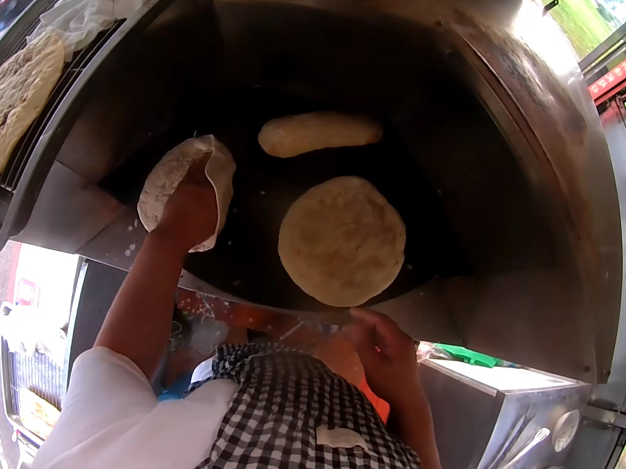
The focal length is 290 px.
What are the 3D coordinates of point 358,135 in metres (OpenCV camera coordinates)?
(0.080, -0.171, 0.479)

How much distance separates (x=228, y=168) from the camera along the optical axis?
1.427 ft

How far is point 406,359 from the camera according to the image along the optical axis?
32.0 cm

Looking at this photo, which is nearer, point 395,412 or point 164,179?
point 395,412

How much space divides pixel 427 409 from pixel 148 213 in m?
0.524

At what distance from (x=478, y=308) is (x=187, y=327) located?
1.183 metres

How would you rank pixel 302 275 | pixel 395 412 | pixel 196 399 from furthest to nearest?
pixel 302 275 → pixel 395 412 → pixel 196 399

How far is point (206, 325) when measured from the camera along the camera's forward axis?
1218 mm

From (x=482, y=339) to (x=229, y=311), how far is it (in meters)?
0.976

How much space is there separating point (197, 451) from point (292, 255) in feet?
1.060

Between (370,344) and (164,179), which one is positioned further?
(164,179)

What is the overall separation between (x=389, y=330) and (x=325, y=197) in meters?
0.228

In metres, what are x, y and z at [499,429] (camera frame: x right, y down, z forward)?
(0.607, 0.581, 0.618)

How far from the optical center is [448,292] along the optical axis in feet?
1.598

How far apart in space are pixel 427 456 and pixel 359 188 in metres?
0.427

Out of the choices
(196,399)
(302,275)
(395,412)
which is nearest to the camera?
(196,399)

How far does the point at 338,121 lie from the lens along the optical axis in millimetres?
466

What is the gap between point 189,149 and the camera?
46.6 centimetres

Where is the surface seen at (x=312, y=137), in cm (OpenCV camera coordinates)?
(0.0, -15.5, 44.7)

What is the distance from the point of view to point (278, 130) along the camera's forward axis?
0.447 meters

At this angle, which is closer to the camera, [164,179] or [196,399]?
[196,399]

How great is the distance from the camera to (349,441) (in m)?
0.207

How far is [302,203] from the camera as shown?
0.459 meters
